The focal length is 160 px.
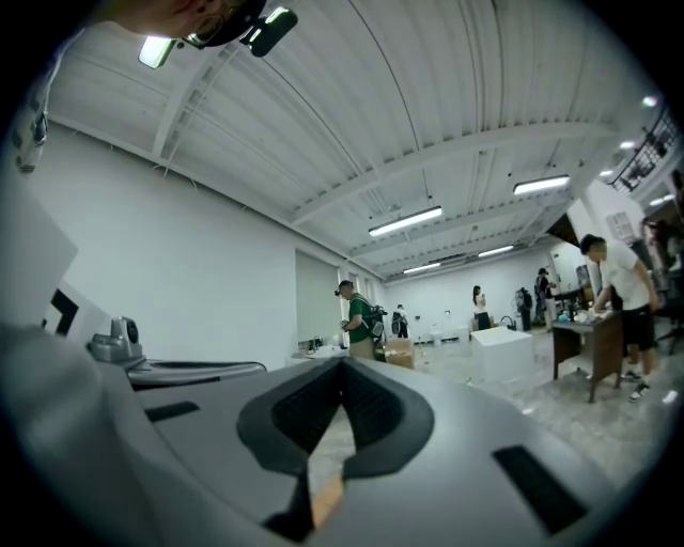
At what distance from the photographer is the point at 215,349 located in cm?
122.0

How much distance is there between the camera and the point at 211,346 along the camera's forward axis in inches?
46.98

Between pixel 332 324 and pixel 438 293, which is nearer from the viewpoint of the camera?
pixel 332 324

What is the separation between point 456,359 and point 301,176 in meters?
4.395

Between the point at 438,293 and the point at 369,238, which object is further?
the point at 438,293

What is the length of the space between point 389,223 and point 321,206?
1057 mm

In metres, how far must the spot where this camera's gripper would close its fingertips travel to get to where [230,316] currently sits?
1.807

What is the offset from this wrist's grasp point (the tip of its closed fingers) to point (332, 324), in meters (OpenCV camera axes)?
(-0.225, 0.910, 3.116)

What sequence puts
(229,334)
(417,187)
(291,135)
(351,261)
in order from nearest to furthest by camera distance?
1. (291,135)
2. (229,334)
3. (417,187)
4. (351,261)

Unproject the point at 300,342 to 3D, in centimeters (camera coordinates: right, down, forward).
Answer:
(-67.4, 101.4, 236.6)

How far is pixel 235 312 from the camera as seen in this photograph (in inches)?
59.21

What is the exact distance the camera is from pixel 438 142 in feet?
4.397

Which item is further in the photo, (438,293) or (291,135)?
(438,293)

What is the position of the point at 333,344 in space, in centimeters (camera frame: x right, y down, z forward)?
(-20.4, 133.8, 306.7)

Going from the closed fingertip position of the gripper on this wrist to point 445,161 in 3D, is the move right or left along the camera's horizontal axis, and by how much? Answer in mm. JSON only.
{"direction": "right", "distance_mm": 1257}

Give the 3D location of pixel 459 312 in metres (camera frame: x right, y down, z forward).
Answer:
(3.481, 1.073, 4.257)

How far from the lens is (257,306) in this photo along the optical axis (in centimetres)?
174.9

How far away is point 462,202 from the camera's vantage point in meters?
2.319

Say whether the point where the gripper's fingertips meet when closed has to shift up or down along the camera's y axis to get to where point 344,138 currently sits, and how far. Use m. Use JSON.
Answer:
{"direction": "up", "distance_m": 1.450}

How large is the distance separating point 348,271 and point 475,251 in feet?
12.267

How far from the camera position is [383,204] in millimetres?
2366

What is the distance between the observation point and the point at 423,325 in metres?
4.703

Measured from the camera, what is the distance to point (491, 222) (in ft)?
9.342

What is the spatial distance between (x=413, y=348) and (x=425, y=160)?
3.238m

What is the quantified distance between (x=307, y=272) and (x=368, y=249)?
1.540 m

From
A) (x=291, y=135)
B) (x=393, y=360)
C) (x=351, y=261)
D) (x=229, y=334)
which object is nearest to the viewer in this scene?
(x=291, y=135)

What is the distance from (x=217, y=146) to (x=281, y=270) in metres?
1.678
